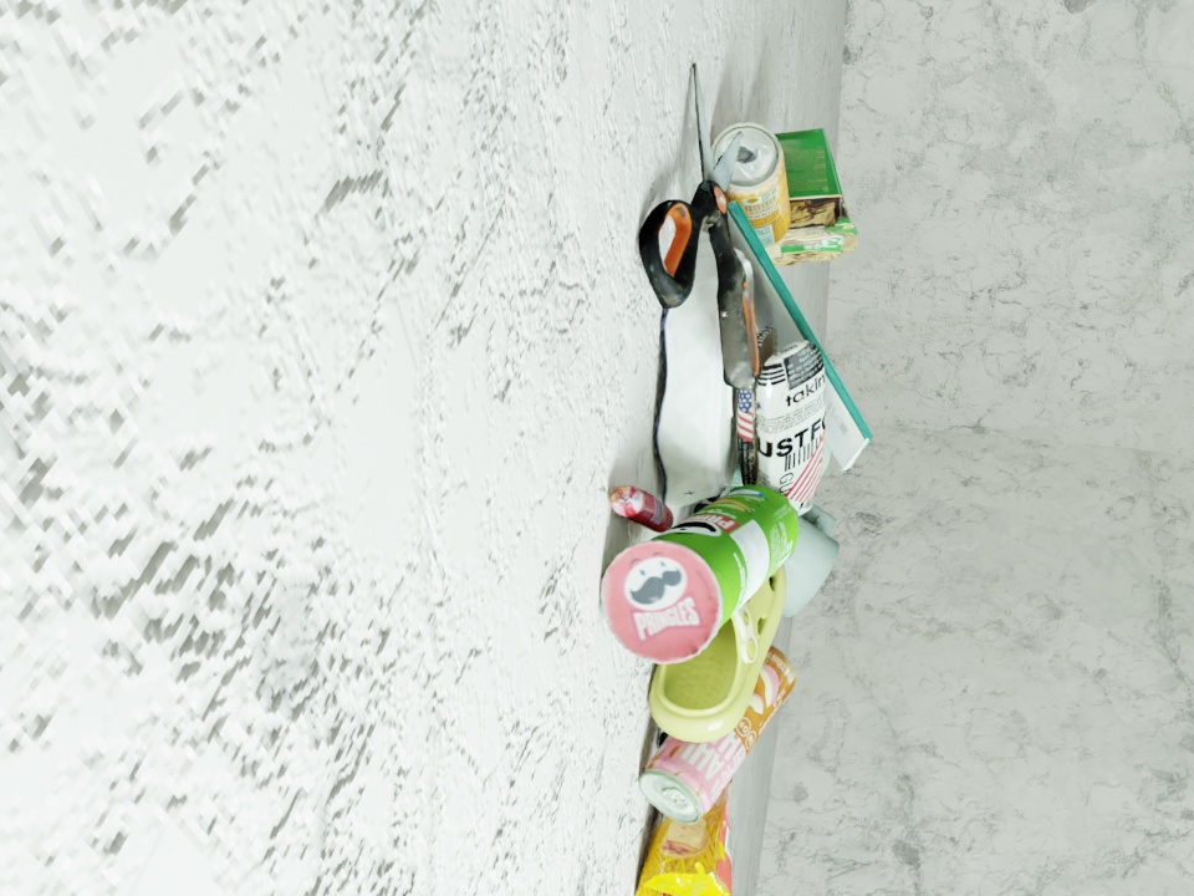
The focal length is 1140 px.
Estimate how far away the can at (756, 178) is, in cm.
93.9
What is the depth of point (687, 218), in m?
0.722
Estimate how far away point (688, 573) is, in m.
0.714
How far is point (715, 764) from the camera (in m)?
0.857
